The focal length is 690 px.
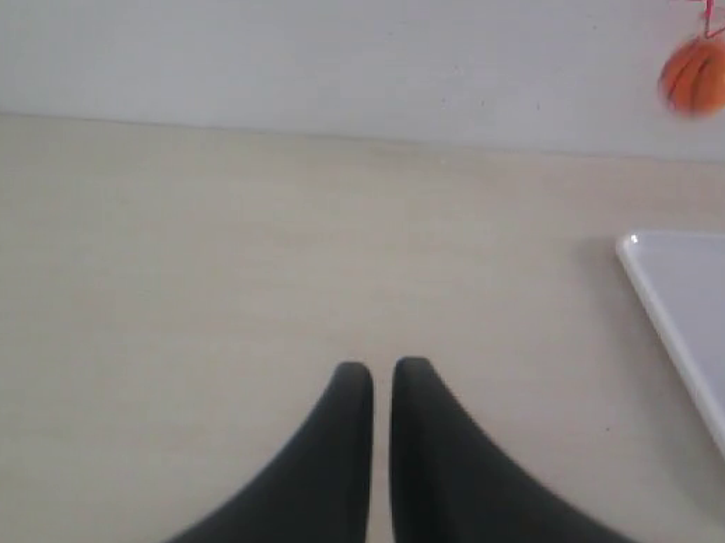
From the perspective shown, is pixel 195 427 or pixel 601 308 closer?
pixel 195 427

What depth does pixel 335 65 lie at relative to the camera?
65.0 cm

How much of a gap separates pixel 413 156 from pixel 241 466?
0.40 m

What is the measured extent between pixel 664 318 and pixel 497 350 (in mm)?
117

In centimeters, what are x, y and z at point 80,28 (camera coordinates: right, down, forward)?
(-26.0, -22.4, 64.5)

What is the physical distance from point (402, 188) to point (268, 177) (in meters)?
0.12

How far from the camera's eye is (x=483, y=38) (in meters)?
0.62

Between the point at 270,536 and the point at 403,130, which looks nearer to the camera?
the point at 270,536

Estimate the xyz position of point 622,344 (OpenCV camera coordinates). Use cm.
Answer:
(16.4, 4.6, 43.5)

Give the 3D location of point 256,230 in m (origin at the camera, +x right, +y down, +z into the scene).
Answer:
(-0.082, -0.032, 0.534)

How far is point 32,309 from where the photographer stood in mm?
439

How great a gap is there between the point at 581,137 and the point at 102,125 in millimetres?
476

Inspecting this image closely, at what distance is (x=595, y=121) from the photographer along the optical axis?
2.193 feet

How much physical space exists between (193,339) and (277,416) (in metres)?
0.08

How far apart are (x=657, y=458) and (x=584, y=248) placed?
20.8cm

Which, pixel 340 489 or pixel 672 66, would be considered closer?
pixel 340 489

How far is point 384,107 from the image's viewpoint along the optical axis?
0.67 meters

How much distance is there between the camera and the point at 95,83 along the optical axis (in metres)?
0.68

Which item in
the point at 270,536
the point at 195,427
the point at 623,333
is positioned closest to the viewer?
the point at 270,536

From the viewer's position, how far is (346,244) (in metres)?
0.52

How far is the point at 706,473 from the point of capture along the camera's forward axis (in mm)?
353

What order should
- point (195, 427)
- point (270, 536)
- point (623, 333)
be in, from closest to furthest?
1. point (270, 536)
2. point (195, 427)
3. point (623, 333)

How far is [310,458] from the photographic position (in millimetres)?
85
